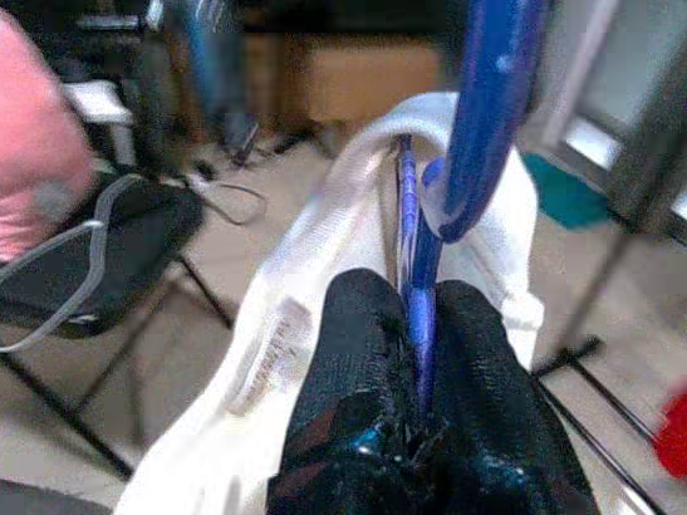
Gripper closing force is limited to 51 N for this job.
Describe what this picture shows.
Two black gripper fingers pinch a shiny blue piece beside white fabric, with a pink object on a black surface to the left, a pale floor below and a red object at the right edge.
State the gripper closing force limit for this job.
The gripper closing force limit is 51 N.
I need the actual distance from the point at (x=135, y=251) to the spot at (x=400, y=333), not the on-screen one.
82.3 centimeters.
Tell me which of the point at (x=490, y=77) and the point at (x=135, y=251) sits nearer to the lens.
The point at (x=490, y=77).
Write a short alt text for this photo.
A black gripper holds a blue hanger-like piece with white fabric draped around it in a cluttered room.
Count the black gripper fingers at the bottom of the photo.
There are two black gripper fingers.
